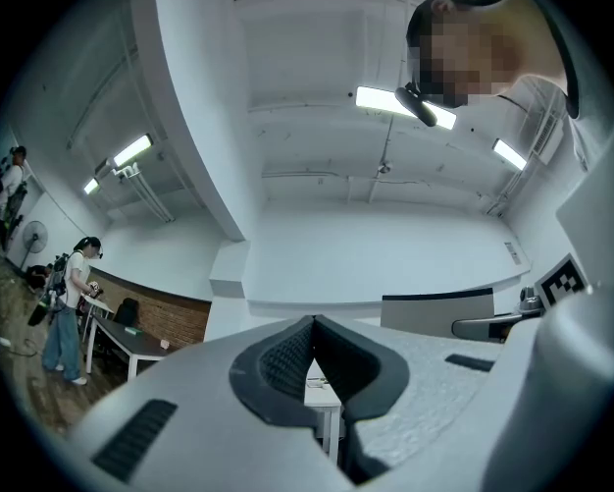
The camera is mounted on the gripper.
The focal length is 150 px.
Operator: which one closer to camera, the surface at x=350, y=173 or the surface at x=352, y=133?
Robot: The surface at x=352, y=133
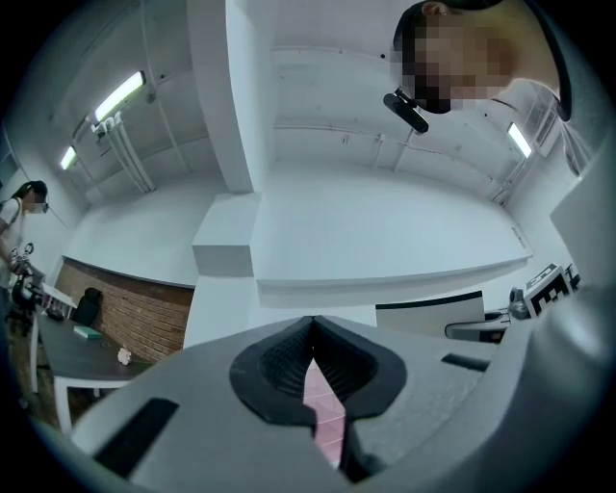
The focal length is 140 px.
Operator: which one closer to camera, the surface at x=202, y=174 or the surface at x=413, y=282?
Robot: The surface at x=413, y=282
